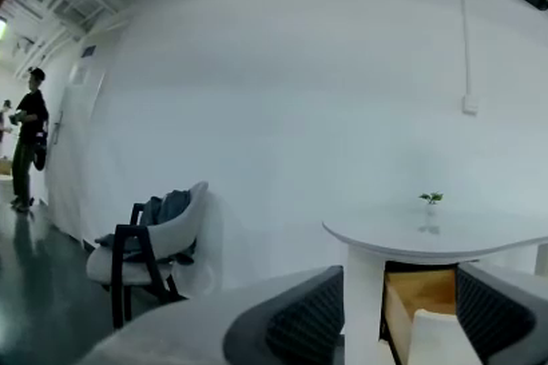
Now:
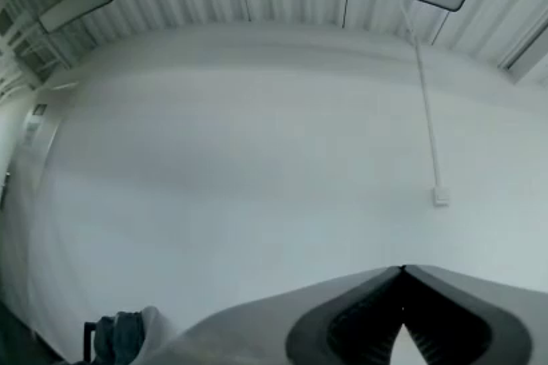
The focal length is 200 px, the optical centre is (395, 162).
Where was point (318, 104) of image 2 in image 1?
[365, 18]
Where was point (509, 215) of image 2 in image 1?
[534, 139]
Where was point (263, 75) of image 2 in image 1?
out of view
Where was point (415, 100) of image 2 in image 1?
[454, 22]
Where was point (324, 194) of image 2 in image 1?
[367, 89]
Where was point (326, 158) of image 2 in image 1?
[371, 60]
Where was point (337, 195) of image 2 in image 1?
[378, 91]
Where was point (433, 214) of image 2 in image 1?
[462, 119]
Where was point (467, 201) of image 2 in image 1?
[494, 115]
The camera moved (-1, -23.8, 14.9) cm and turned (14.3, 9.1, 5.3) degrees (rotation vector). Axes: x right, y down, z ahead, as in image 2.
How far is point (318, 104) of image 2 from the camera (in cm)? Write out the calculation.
Match in image 1: (365, 18)
Lens distortion: too large to triangulate
Depth ~ 98.8 cm
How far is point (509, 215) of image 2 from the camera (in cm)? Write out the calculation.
Match in image 1: (534, 139)
Lens distortion: too large to triangulate
Depth ~ 107.2 cm
